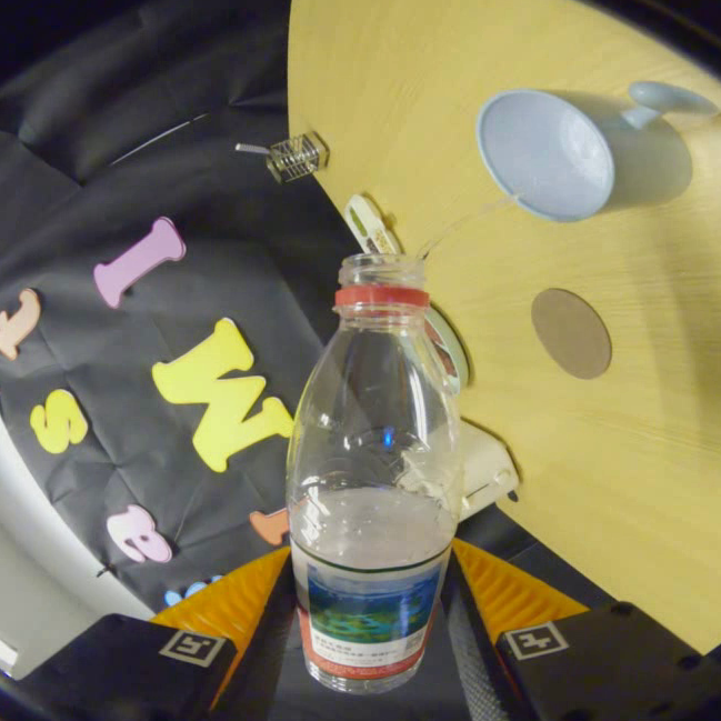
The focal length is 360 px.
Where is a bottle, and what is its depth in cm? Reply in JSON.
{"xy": [376, 466], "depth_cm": 9.8}
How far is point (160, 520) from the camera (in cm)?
92.5
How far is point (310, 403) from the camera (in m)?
0.107
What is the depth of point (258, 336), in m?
0.794
